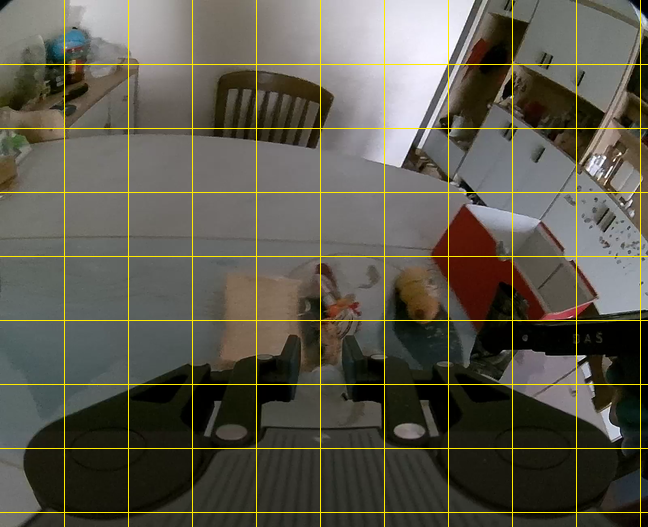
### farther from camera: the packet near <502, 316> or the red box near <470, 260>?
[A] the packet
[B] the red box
[B] the red box

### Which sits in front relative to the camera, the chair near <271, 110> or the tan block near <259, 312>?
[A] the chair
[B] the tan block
[B] the tan block

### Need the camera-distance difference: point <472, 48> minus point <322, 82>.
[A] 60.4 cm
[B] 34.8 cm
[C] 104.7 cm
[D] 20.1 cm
[C] 104.7 cm

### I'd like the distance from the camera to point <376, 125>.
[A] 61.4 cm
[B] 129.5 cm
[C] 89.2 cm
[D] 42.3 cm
[B] 129.5 cm

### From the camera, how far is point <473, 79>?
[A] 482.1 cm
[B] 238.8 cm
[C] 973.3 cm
[B] 238.8 cm

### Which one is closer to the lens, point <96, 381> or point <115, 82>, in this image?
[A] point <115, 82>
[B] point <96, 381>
[B] point <96, 381>

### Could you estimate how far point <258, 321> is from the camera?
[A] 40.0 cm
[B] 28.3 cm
[B] 28.3 cm

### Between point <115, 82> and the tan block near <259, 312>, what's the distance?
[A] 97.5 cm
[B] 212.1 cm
[A] 97.5 cm

